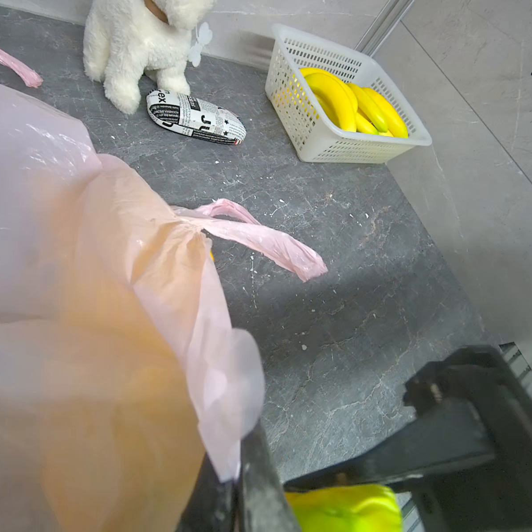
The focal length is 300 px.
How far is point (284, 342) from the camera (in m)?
0.381
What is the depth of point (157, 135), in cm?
44.4
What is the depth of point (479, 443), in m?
0.110
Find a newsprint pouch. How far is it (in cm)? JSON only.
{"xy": [195, 120], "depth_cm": 44.6}
